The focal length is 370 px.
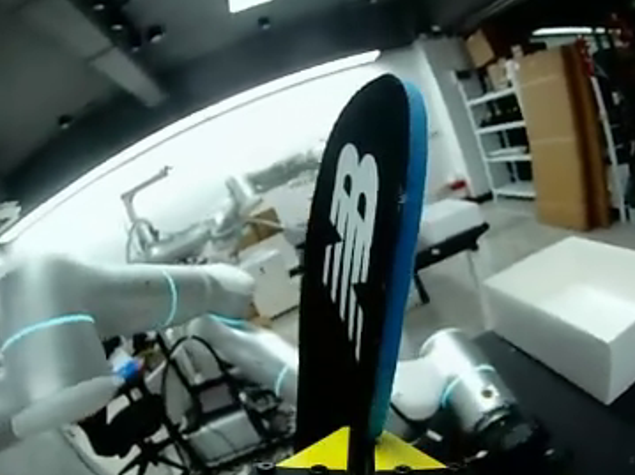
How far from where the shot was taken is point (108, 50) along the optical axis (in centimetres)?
255.4

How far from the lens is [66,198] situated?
4413 millimetres

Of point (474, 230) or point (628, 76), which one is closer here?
point (474, 230)

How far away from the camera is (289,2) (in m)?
3.894

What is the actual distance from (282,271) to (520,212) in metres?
2.882

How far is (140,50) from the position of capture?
3.342 meters

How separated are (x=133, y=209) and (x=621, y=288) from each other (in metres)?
2.084

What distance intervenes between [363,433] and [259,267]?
3815 mm

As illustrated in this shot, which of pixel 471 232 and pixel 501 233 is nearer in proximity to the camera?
pixel 471 232

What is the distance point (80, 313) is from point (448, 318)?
244.5 cm

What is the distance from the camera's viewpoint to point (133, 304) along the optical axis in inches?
17.47

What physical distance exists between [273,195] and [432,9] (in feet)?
11.504

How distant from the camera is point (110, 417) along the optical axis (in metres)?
2.157

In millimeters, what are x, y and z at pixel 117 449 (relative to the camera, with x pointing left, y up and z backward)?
(1241, -1179, -1735)

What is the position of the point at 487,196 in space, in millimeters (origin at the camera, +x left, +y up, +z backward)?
(-2407, 648, -4999)

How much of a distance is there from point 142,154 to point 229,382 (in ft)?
12.468

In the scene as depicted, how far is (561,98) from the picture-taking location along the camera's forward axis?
8.929ft

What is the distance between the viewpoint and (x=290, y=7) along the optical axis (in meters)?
4.035

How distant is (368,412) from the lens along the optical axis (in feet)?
0.302

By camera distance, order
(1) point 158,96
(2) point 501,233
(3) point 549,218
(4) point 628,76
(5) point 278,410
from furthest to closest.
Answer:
(1) point 158,96 > (2) point 501,233 > (3) point 549,218 > (4) point 628,76 > (5) point 278,410

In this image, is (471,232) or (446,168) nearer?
(471,232)

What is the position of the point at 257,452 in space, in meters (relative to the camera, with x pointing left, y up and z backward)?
(0.355, -1.137, -1.759)

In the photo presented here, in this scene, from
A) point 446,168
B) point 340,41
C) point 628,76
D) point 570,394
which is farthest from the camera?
point 446,168
